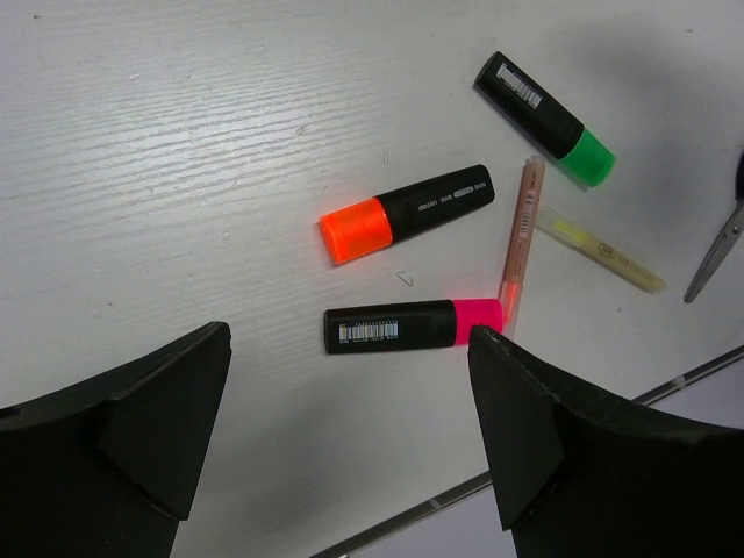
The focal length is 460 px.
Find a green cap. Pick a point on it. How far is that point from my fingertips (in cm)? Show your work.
Where the fingertips would meet: at (346, 334), depth ≈ 14.9 cm
Green cap: at (589, 162), depth ≈ 28.5 cm
Ahead = object depth - fingertip depth = 28.5 - 14.9 = 13.6 cm
Right of the fingertips ≈ 14.8 cm
Down from the fingertips ≈ -9.3 cm
Total distance = √(ahead² + right² + down²) = √(13.6² + 14.8² + (-9.3)²) = 22.1 cm
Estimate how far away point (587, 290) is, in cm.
30.8
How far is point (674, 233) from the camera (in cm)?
33.4
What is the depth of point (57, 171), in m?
0.203
